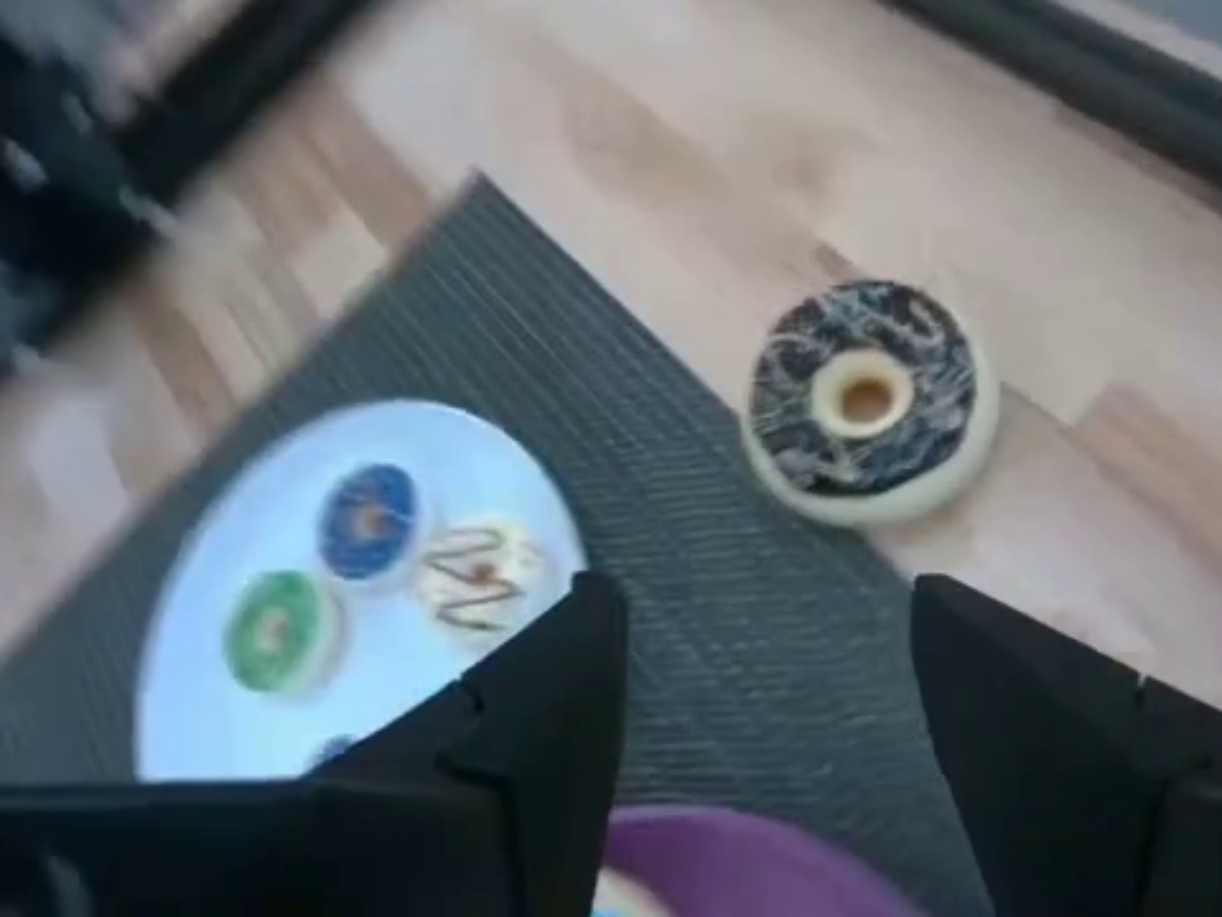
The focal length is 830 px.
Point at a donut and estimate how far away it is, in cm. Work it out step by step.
Position in the image: (874, 406)
Edges: (751, 384), (994, 427)
Size in pixels = √((994 − 751)² + (427 − 384)²) = 247 px
Actual size ≈ 7.7 cm
Distance from the camera = focal length × actual size ÷ size in pixels = 830 × 7.7 ÷ 247 = 25.9 cm
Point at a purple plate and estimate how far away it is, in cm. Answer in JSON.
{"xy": [726, 864], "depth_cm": 24.1}
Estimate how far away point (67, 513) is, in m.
0.409
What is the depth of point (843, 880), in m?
0.226
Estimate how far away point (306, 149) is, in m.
0.438
